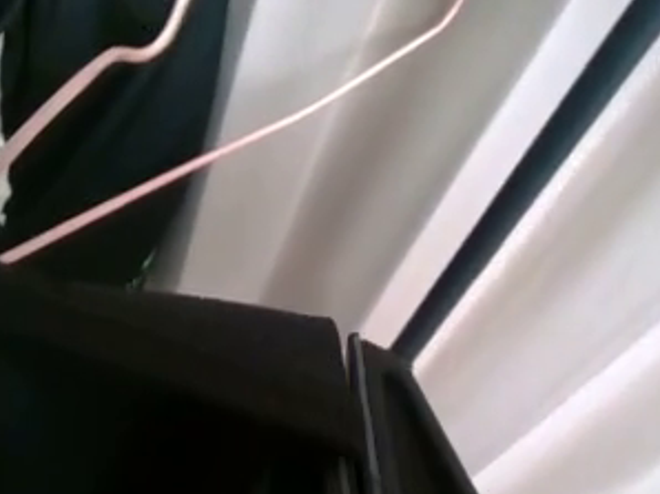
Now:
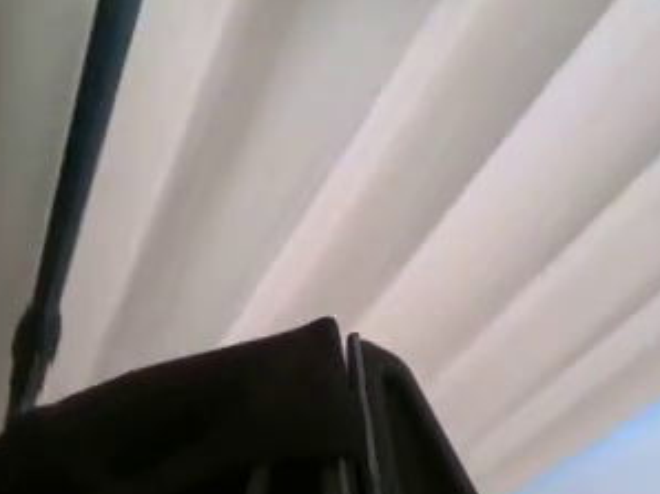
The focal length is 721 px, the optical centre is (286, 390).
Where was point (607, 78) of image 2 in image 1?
out of view
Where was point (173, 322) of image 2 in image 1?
[460, 422]
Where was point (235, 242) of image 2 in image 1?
[557, 351]
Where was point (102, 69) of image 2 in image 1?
[567, 131]
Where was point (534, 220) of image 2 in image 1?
out of view
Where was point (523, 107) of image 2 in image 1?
out of view
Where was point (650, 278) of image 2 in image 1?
out of view
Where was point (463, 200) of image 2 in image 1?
out of view
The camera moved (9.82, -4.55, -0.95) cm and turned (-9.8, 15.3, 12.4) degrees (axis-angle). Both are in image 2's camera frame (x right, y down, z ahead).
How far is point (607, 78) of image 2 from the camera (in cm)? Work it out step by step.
Same point in image 1: out of view, so can't triangulate
Depth by eye ≈ 67.0 cm
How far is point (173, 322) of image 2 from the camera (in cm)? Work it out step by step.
Same point in image 1: (460, 422)
Lens distortion: small
Without the rotation = (460, 422) rotated by (9.8, -15.3, -12.4) degrees = (255, 282)
Shift in x = 255 - 173 = 82 px
Pixels from centre = 255 - 286 = -31 px
Depth = (focal length * move right - pixels from centre * move ahead) / shift = (721 * 9.82 - (-31) * (-0.95)) / 82 = (7080.22 - 29.45) / 82 = 7050.77 / 82 = 86.0 cm
